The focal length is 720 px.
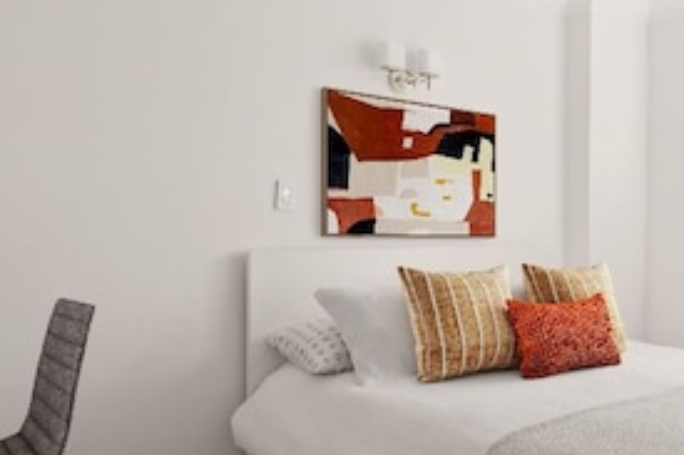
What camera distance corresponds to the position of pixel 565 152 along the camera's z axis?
13.2 feet

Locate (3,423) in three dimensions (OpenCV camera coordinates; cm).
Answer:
(-112, 68, 273)

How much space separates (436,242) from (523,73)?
3.69ft

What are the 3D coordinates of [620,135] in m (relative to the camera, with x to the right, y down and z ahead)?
(1.65, -0.55, 4.04)

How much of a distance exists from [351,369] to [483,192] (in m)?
1.39

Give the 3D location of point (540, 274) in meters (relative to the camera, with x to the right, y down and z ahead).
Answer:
(0.84, 0.20, 2.91)

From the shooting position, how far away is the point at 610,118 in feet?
13.1

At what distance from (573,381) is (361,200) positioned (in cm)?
137

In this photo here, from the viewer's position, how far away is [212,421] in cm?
307

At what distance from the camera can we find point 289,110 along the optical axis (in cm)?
322

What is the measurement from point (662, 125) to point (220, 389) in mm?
2925

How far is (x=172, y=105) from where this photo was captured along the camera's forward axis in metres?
2.98

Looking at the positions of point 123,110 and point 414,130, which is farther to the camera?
point 414,130

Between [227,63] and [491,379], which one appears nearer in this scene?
[491,379]

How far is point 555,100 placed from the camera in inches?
158

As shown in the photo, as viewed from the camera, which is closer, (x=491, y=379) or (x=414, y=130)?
(x=491, y=379)

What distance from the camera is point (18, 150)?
273 centimetres

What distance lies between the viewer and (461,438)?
72.6 inches

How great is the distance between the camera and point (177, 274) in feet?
9.80

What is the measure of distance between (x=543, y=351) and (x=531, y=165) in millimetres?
1624

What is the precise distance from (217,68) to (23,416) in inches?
57.7
